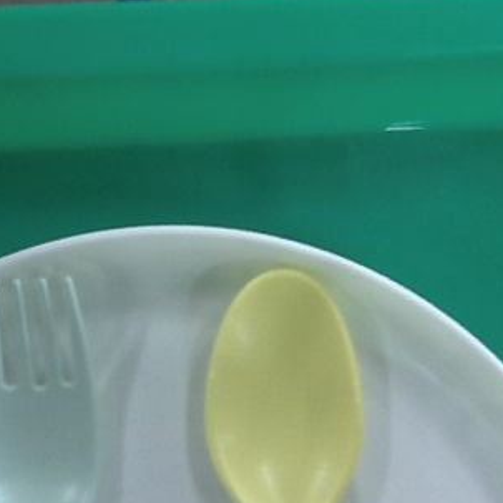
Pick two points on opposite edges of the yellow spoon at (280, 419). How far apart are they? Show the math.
Real span ~ 3.3 cm
Endpoints: (205, 419), (364, 419)
Span in the image = 364 - 205 = 159 px
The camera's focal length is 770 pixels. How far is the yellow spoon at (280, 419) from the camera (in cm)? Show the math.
Depth = focal length * real span / span in the image = 770 * 3.3 / 159 = 16.0 cm
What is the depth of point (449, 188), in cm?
17.9
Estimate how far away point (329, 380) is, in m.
0.159
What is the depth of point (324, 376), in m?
0.159
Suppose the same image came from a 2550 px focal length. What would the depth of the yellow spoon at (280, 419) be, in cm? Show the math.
Depth = focal length * real span / span in the image = 2550 * 3.3 / 159 = 52.9 cm
